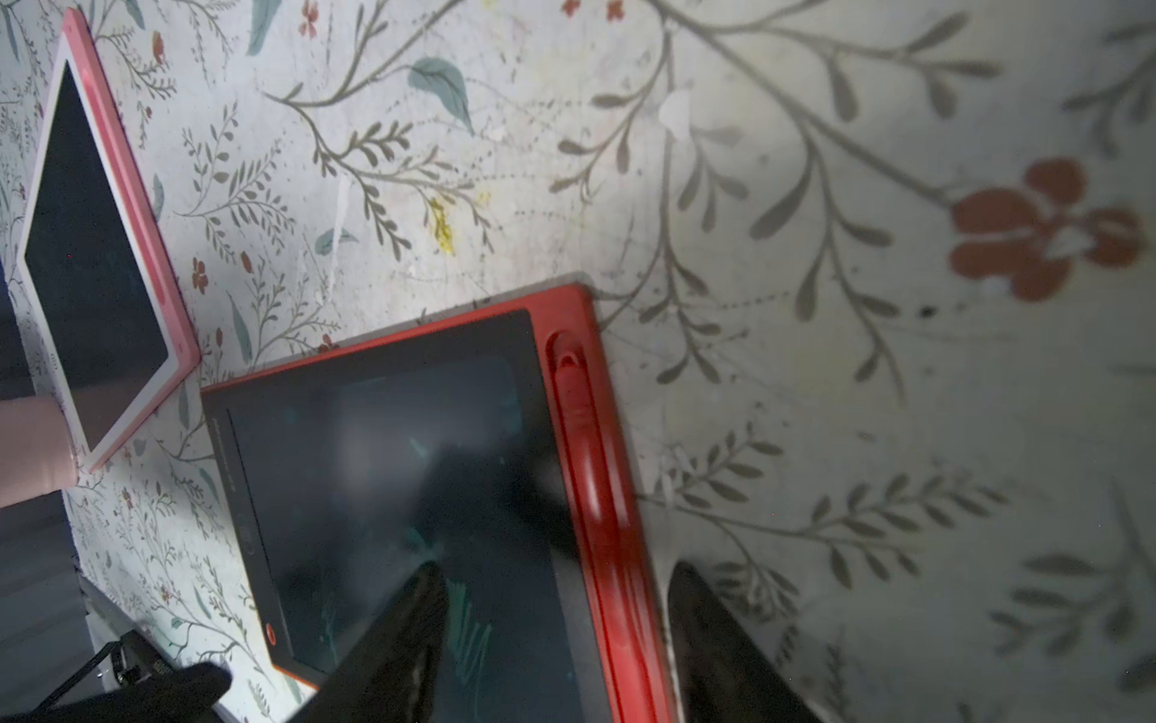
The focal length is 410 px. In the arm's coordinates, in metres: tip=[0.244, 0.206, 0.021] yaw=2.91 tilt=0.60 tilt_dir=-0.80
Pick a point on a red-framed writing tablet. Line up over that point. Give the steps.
Red-framed writing tablet: at (400, 475)
Where the gripper would land: (578, 566)
Gap right in the image ≈ -0.065 m
Gap up in the image ≈ 0.007 m
Image right, in the arm's axes = (cos(yaw), sin(yaw)) = (cos(2.91), sin(2.91)) = (-0.973, 0.230)
Image up, in the arm's axes = (-sin(yaw), cos(yaw)) = (-0.230, -0.973)
Move = gap right · image right + gap up · image up = -0.065 · (-0.973, 0.230) + 0.007 · (-0.230, -0.973) = (0.062, -0.022) m
Goal = tip + move = (0.244, 0.206) + (0.062, -0.022) = (0.306, 0.184) m
Length of the move = √(0.062² + (-0.022)²) = 0.066 m
Lined up before moving (within 0.02 m)? 0.066 ≥ 0.02, so no
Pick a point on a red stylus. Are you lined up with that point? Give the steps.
Red stylus: at (578, 431)
Where the gripper would land: (578, 566)
Gap right in the image ≈ 0.000 m
Gap up in the image ≈ 0.033 m
Image right, in the arm's axes = (cos(yaw), sin(yaw)) = (cos(2.91), sin(2.91)) = (-0.973, 0.230)
Image up, in the arm's axes = (-sin(yaw), cos(yaw)) = (-0.230, -0.973)
Move = gap right · image right + gap up · image up = 0.000 · (-0.973, 0.230) + 0.033 · (-0.230, -0.973) = (-0.008, -0.032) m
Goal = tip + move = (0.244, 0.206) + (-0.008, -0.032) = (0.236, 0.174) m
Length of the move = √((-0.008)² + (-0.032)²) = 0.033 m
Lined up (within 0.02 m)? 0.033 ≥ 0.02, so no
